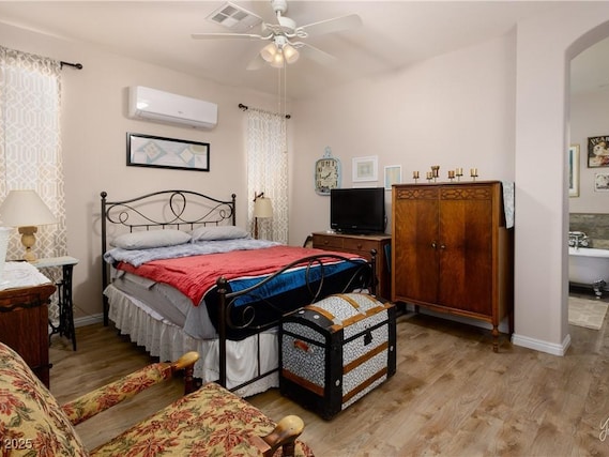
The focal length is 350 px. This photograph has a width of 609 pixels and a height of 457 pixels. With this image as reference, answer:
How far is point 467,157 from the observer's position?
3534 mm

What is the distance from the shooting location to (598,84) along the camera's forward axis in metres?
4.43

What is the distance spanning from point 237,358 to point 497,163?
9.60ft

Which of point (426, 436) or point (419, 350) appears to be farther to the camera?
point (419, 350)

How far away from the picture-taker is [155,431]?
1256mm

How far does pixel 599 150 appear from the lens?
4.75 meters

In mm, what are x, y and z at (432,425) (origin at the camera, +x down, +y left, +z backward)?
(1108, -724, -1950)

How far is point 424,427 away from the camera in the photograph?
1.93m

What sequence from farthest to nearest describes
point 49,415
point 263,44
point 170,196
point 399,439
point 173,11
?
1. point 170,196
2. point 263,44
3. point 173,11
4. point 399,439
5. point 49,415

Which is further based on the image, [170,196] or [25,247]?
[170,196]

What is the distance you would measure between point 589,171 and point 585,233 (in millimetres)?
887

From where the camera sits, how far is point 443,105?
12.1ft

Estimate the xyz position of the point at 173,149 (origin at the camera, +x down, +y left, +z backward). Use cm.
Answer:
(-93, 153, -417)

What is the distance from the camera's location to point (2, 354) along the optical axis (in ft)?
2.98

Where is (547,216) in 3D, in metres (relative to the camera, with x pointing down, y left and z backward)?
(-0.10, -2.01, -2.84)

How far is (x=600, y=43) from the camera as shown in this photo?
3.38m

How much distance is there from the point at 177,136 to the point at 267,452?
3.91 m

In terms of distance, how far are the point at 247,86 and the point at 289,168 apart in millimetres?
1298

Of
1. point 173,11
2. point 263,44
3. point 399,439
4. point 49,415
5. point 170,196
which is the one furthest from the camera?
point 170,196

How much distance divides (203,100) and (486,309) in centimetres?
391

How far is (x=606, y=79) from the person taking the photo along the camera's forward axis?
4287 millimetres

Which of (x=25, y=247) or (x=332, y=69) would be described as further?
(x=332, y=69)

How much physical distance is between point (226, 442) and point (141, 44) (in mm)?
3659
